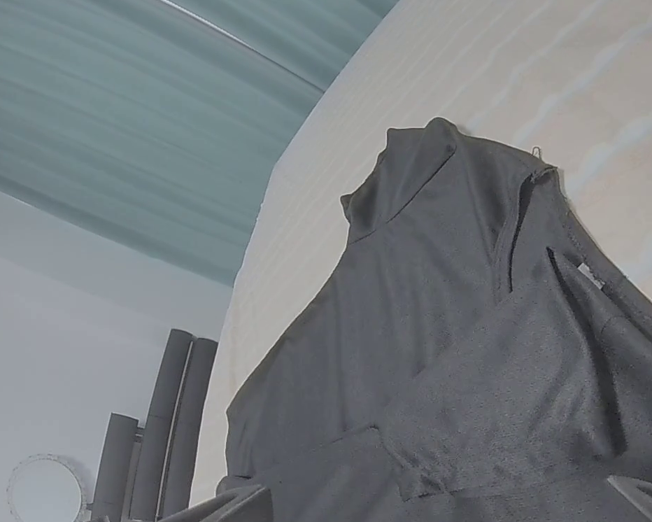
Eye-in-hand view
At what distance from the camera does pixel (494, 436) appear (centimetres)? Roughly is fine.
16 centimetres.
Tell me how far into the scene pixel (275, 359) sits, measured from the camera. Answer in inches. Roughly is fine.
21 inches.
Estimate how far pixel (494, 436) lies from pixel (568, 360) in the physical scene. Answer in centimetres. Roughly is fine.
6 centimetres.
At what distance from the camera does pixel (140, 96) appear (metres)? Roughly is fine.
1.79 metres.
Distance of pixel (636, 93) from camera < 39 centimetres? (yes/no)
Yes.
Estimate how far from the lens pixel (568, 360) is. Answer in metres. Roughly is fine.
0.14 metres.
